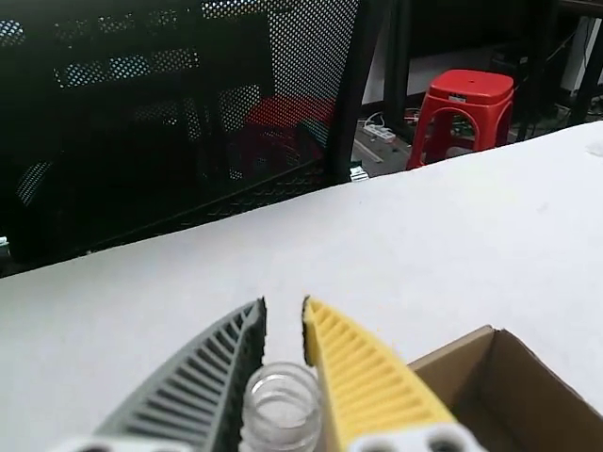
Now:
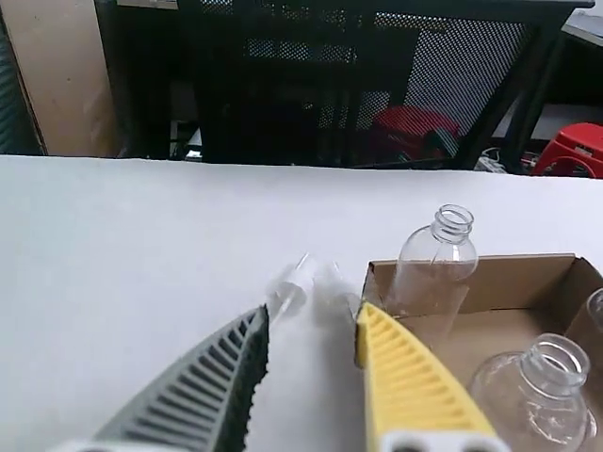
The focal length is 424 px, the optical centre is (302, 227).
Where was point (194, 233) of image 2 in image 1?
out of view
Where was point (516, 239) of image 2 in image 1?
[416, 274]
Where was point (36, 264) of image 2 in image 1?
out of view
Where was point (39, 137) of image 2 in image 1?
out of view
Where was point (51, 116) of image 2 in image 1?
out of view
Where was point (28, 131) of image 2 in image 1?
out of view
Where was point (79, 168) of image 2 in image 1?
out of view
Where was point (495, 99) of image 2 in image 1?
[350, 83]
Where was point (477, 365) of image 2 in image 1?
out of view
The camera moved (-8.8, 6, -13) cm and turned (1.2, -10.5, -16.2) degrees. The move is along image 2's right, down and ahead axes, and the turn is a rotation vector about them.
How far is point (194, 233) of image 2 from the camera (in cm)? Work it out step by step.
Match in image 1: out of view, so can't triangulate
Estimated depth: about 39.8 cm
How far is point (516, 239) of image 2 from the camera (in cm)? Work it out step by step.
Match in image 1: (416, 274)
Lens distortion: small
With the camera's turn undone = (416, 274) rotated by (-1.2, 10.5, 16.2) degrees = (483, 330)
Shift in y = 330 - 239 = 91 px
Pixels from centre = 330 - 227 = 103 px
Depth = (focal length * move down - pixels from centre * move ahead) / shift = (424 * 6 - 103 * (-13)) / 91 = (2544 - (-1339)) / 91 = 3883 / 91 = 42.7 cm
